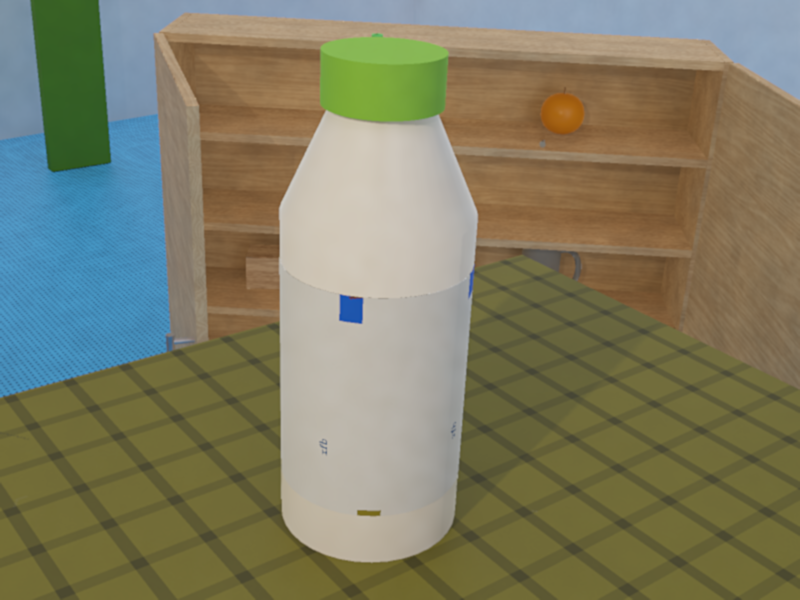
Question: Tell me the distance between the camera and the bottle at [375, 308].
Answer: 9.7 in

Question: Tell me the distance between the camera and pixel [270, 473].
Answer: 12.4 in

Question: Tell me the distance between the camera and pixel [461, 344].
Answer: 10.5 in

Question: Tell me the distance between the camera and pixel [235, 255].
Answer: 72.9 in

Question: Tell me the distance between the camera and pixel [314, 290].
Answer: 9.9 in

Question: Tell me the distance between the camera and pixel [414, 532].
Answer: 11.0 in

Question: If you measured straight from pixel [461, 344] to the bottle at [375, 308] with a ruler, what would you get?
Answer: 1.2 in

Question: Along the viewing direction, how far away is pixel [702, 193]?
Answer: 62.8 in

